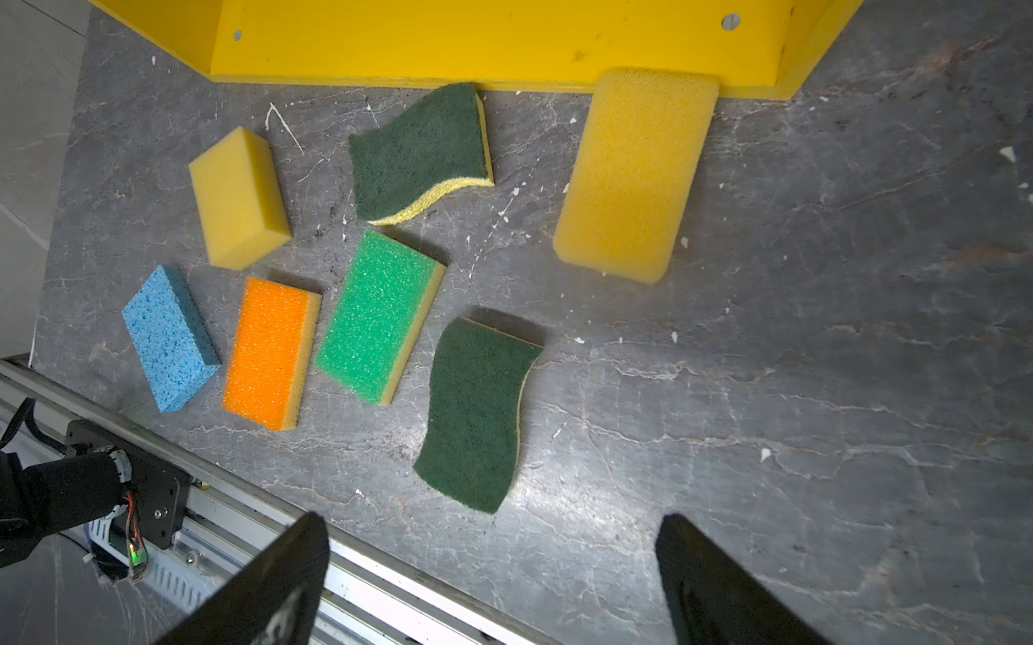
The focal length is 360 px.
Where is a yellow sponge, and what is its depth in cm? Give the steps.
Position in the image: (651, 113)
Endpoints: (578, 153), (690, 183)
Apparent span = sqrt((690 - 578)^2 + (183 - 153)^2) = 116 px
Actual span ≈ 6.8 cm
Depth = focal length * actual span / apparent span = 360 * 6.8 / 116 = 21.1 cm
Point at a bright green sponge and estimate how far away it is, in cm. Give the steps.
Position in the image: (393, 280)
Endpoints: (348, 387), (407, 246)
Apparent span = sqrt((407 - 348)^2 + (387 - 246)^2) = 153 px
Actual span ≈ 11.2 cm
Depth = focal length * actual span / apparent span = 360 * 11.2 / 153 = 26.4 cm
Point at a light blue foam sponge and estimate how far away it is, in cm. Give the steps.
Position in the image: (159, 314)
Endpoints: (144, 283), (193, 395)
Apparent span = sqrt((193 - 144)^2 + (395 - 283)^2) = 122 px
Actual span ≈ 12.6 cm
Depth = focal length * actual span / apparent span = 360 * 12.6 / 122 = 37.2 cm
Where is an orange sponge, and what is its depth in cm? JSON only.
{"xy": [277, 310], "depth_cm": 31.1}
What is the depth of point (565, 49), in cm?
24.9
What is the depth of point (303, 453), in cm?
31.9
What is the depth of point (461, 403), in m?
0.246
